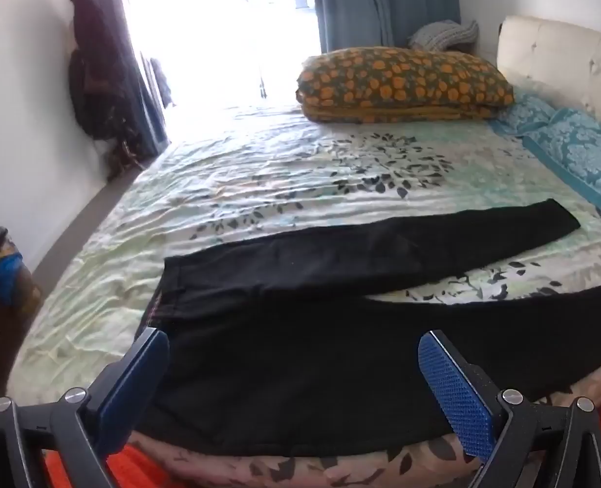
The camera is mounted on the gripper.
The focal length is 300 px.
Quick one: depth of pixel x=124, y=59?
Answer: about 180.6 centimetres
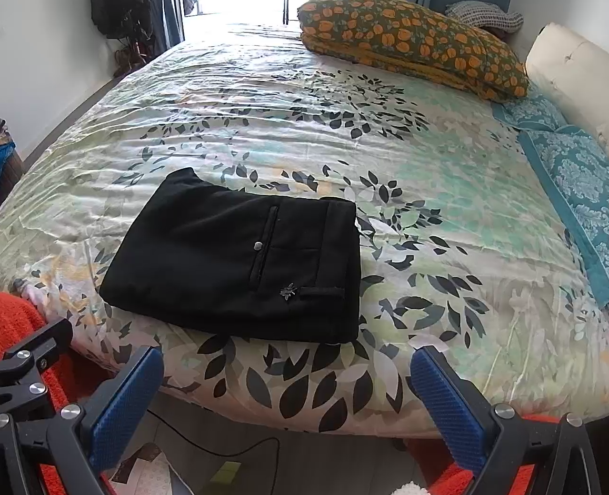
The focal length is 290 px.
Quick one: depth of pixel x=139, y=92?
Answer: about 73.8 centimetres
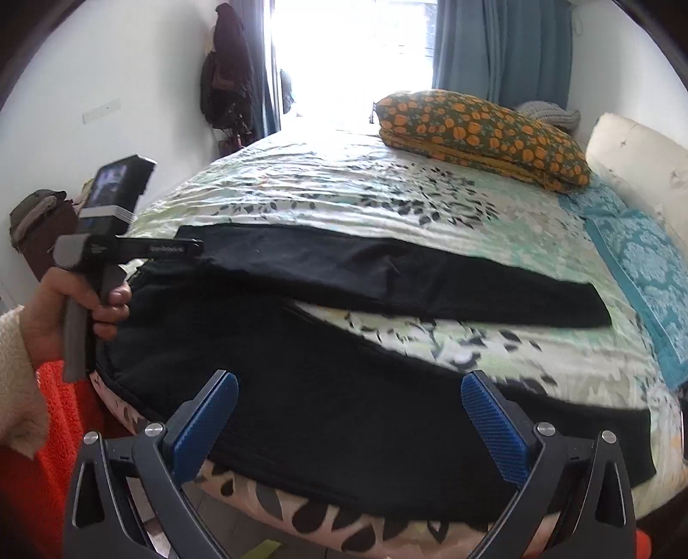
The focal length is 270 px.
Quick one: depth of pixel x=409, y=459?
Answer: about 21.3 centimetres
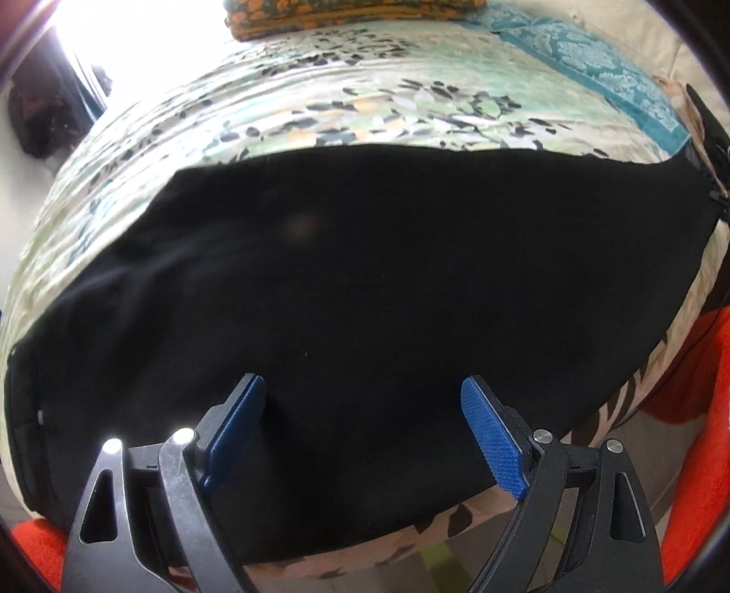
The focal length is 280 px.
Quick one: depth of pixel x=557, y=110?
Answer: about 26.9 centimetres
